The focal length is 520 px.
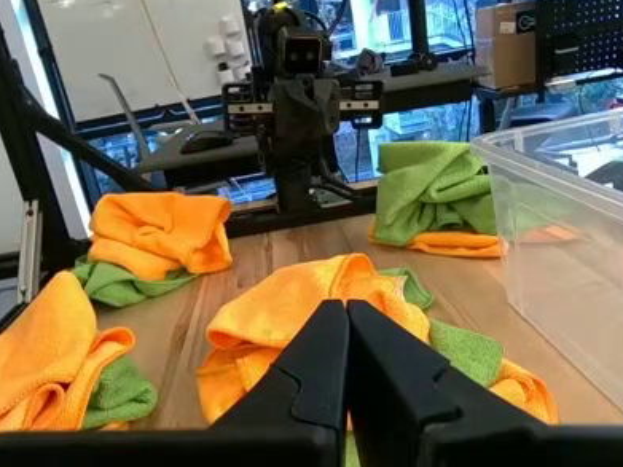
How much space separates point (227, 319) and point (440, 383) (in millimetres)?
352

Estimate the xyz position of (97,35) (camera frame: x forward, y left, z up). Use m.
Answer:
(2.962, 1.241, 1.146)

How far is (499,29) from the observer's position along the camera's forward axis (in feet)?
7.71

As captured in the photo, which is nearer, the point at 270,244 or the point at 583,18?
the point at 270,244

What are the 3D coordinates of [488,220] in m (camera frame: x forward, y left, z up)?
(0.572, -0.194, 0.014)

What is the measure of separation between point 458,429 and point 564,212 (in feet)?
0.99

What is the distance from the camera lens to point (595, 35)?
221.8 centimetres

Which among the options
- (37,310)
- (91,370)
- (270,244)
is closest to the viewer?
(91,370)

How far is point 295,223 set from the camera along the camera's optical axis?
0.77 m

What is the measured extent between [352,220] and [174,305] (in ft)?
0.97

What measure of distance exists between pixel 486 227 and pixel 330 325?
0.52m

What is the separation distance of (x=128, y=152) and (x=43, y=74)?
2.292ft

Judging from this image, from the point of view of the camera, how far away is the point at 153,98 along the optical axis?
3181 millimetres

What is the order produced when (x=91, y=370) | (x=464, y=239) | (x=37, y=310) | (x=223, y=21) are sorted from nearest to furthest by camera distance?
(x=91, y=370) → (x=37, y=310) → (x=464, y=239) → (x=223, y=21)

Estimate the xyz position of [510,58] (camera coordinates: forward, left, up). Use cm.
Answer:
(236.7, -90.7, 79.9)

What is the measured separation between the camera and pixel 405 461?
6.5 cm

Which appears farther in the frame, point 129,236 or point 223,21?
point 223,21

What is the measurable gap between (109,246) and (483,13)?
93.41 inches

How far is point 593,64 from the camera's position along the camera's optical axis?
7.454ft

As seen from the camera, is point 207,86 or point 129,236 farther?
point 207,86

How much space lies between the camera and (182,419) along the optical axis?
0.38 m

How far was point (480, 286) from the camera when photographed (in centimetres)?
50.6

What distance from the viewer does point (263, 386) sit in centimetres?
6.8
